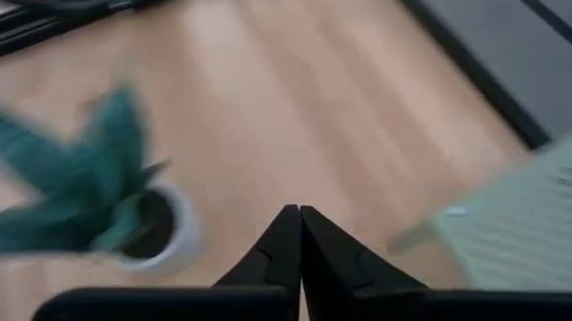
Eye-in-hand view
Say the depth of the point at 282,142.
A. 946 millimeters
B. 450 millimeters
B
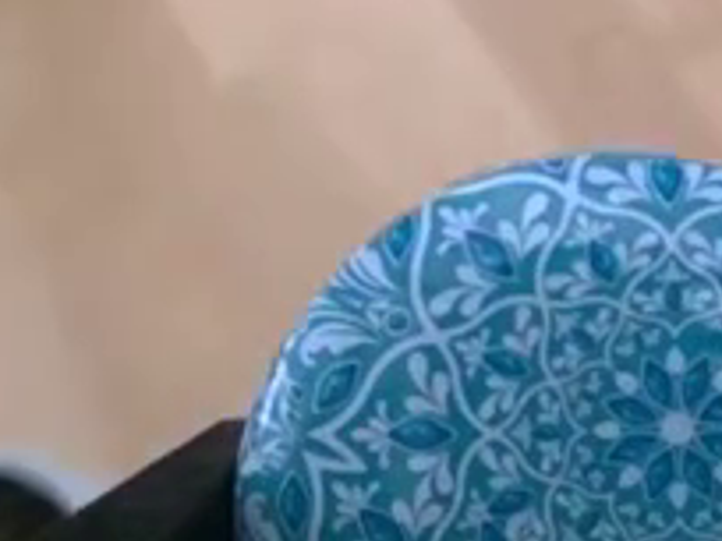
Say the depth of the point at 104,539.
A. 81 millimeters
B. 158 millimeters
A
